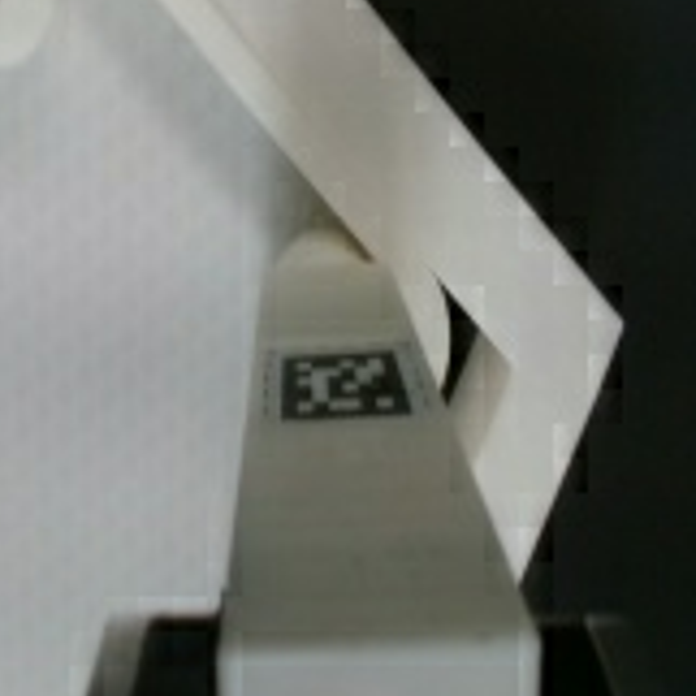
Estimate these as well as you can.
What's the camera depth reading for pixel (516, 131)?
19.0 centimetres
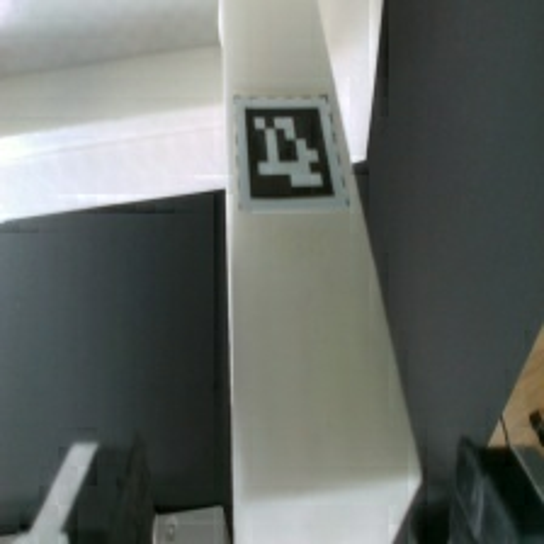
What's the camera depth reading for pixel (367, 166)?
21.9 centimetres
